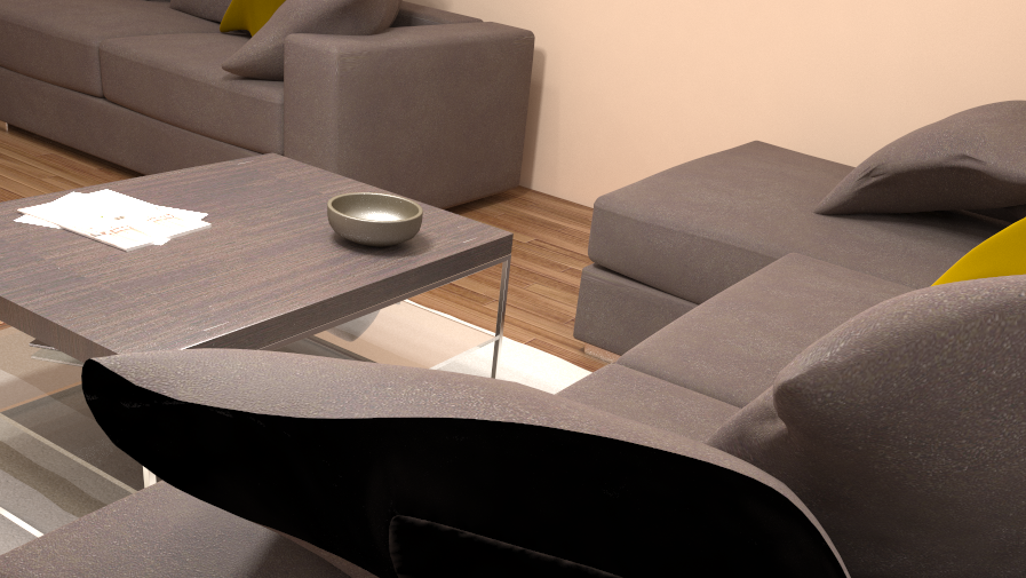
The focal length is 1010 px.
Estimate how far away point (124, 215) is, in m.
2.311
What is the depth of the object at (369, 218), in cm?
239.2
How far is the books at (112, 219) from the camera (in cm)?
229.8
